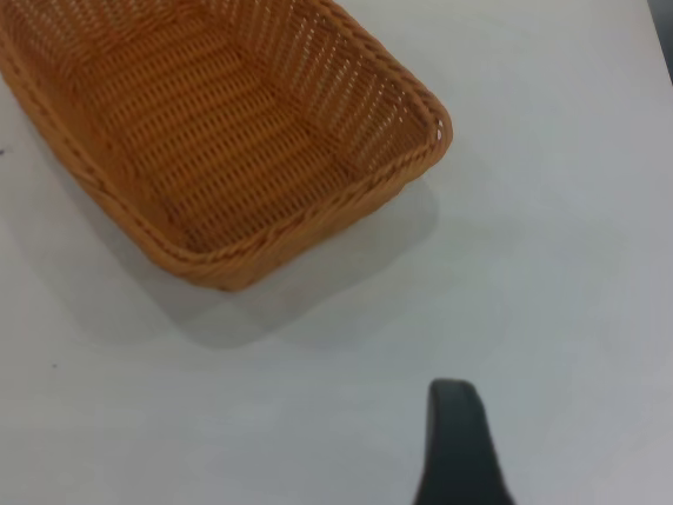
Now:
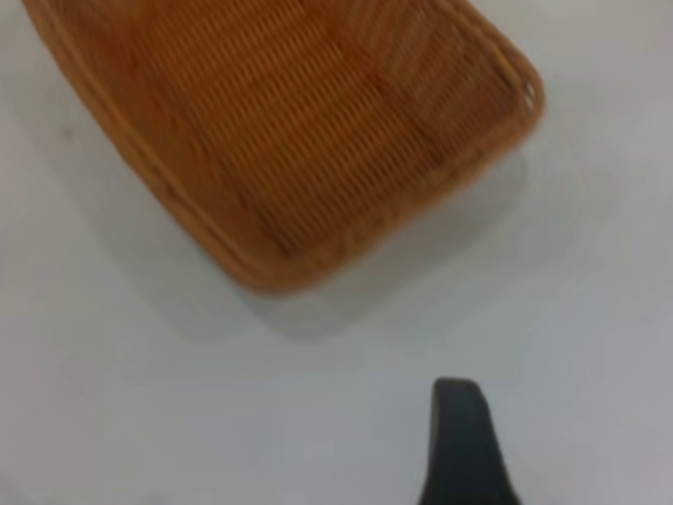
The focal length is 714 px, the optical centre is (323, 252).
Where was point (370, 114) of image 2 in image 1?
[297, 152]
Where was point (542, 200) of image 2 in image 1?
[451, 235]
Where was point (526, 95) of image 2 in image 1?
[436, 128]
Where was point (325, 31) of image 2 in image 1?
[259, 80]
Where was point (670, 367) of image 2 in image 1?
[565, 385]
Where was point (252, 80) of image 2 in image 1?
[188, 116]
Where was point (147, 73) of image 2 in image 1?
[87, 103]
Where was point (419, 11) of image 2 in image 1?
[344, 59]
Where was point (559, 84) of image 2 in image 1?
[467, 139]
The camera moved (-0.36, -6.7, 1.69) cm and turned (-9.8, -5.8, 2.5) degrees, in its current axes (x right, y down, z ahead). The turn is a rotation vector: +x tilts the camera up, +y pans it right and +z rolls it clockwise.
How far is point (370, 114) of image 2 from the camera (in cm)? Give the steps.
In image 1: (297, 152)
Lens distortion: small
With the camera's turn undone = (297, 152) rotated by (9.8, 5.8, -2.5) degrees = (363, 23)
Shift in y = 23 - 114 = -91 px
Pixels from centre = 23 - 252 = -229 px
Depth = (focal length × move down - pixels from centre × move ahead) / shift = (714 × (-6.7) - (-229) × 1.69) / (-91) = (-4783.8 - (-387.01)) / (-91) = -4396.79 / (-91) = 48.3 cm
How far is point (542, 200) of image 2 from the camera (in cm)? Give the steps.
In image 1: (451, 235)
Lens distortion: small
With the camera's turn undone = (451, 235) rotated by (9.8, 5.8, -2.5) degrees = (527, 102)
Shift in y = 102 - 200 = -98 px
Pixels from centre = 102 - 252 = -150 px
Depth = (focal length × move down - pixels from centre × move ahead) / shift = (714 × (-6.7) - (-150) × 1.69) / (-98) = (-4783.8 - (-253.5)) / (-98) = -4530.3 / (-98) = 46.2 cm
